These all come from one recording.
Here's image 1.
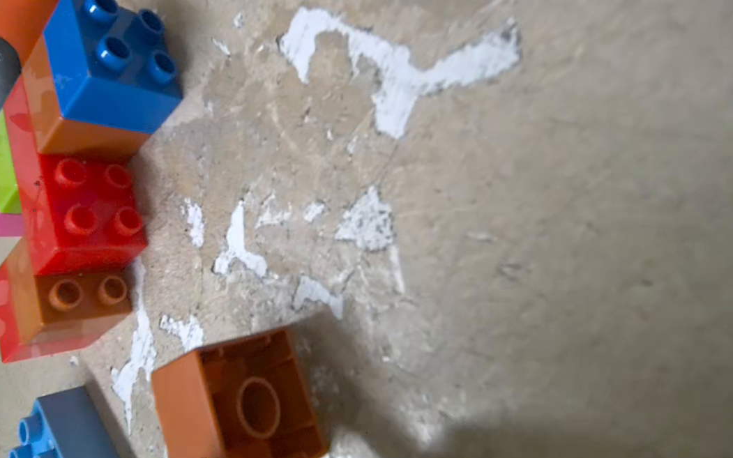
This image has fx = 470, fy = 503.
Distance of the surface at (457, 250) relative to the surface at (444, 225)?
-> 6 millimetres.
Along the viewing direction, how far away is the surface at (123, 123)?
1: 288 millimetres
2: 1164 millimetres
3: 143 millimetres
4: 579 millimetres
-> 3
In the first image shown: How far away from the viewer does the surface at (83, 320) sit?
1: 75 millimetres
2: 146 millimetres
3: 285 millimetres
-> 2
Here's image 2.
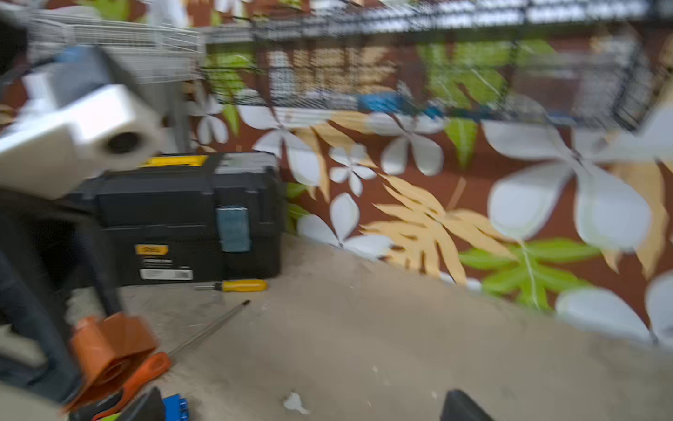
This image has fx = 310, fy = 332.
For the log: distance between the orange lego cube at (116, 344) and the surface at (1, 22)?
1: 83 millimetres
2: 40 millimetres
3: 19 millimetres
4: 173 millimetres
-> 4
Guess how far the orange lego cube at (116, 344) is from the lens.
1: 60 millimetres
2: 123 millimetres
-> 2
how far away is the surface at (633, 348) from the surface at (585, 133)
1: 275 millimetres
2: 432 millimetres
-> 1
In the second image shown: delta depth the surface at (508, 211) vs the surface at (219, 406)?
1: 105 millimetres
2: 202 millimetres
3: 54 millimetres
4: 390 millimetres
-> 2
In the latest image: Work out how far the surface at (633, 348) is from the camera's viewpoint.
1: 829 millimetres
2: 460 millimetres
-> 2
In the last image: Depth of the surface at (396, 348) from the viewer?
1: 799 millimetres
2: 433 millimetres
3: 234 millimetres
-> 2
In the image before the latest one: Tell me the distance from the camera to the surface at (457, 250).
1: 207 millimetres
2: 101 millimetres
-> 2
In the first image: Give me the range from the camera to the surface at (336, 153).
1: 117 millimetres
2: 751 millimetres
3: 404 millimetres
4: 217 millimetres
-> 1
